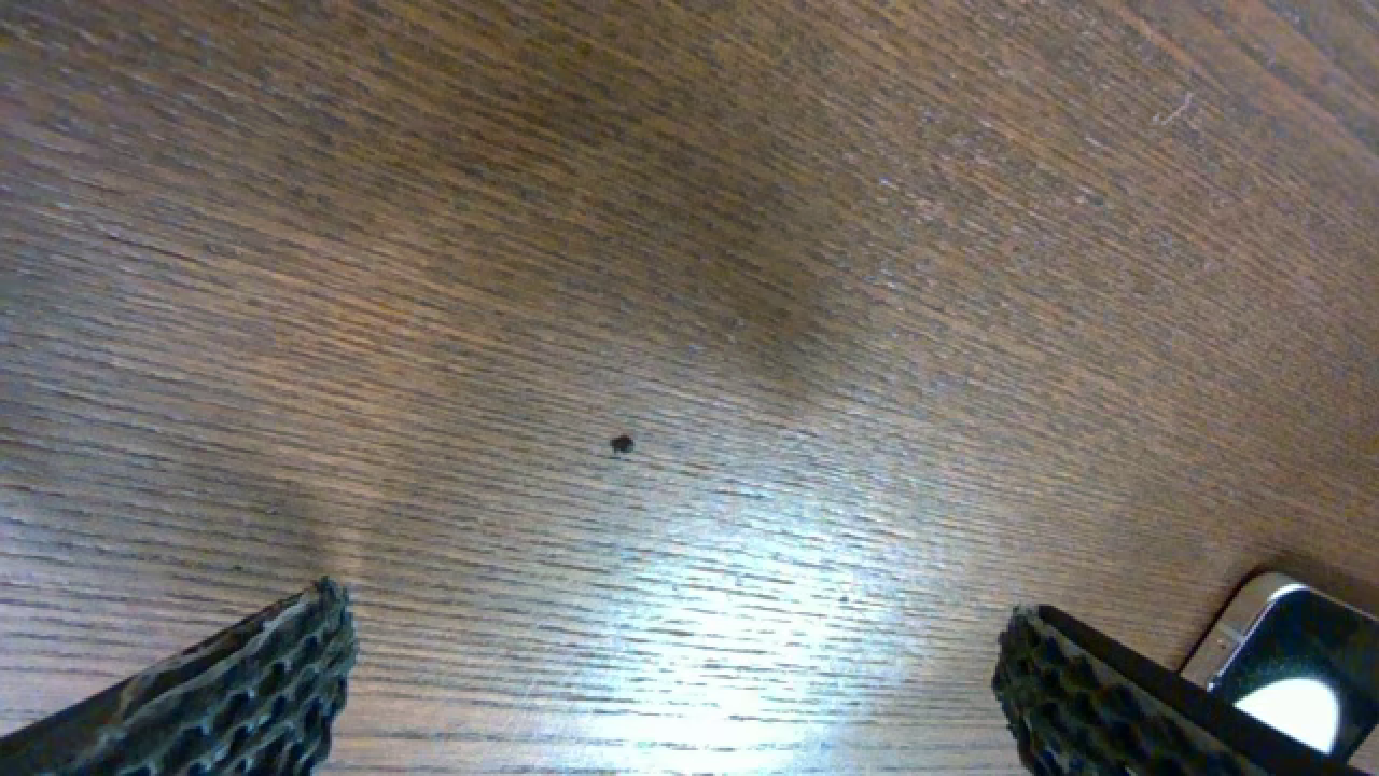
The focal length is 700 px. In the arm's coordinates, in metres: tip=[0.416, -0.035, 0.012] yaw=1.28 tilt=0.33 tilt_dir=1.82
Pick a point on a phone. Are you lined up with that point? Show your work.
Phone: pixel (1285, 656)
Going straight down, the gripper lands at: (646, 554)
Error right in the picture ≈ 0.157 m
Error up in the picture ≈ -0.048 m
Picture right, in the arm's axes = (cos(yaw), sin(yaw)) = (cos(1.28), sin(1.28)) = (0.287, 0.958)
Picture up, in the arm's axes = (-sin(yaw), cos(yaw)) = (-0.958, 0.287)
Move = error right × picture right + error up × picture up = 0.157 × (0.287, 0.958) + (-0.048) × (-0.958, 0.287) = (0.091, 0.137) m
Goal = tip + move = (0.416, -0.035) + (0.091, 0.137) = (0.507, 0.102) m
Distance to move = √(0.091² + 0.137²) = 0.164 m
Lined up (within 0.02 m)? 0.164 ≥ 0.02, so no
